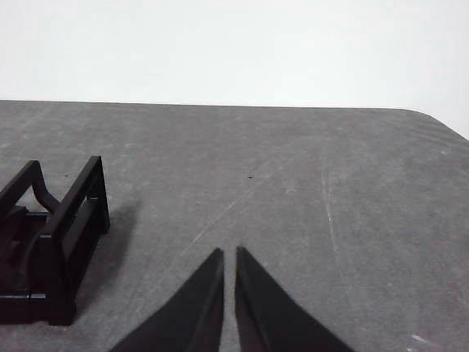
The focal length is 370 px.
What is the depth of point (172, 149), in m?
0.533
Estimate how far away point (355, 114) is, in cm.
71.2
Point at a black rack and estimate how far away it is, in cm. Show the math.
Position in the image: (23, 260)
Opposite edges: (34, 161), (34, 321)
Size in the image = 321 - 161 = 160 px
Actual size ≈ 13.0 cm
Depth = focal length · actual size / size in the image = 370 · 13.0 / 160 = 30.1 cm
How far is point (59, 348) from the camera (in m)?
0.248
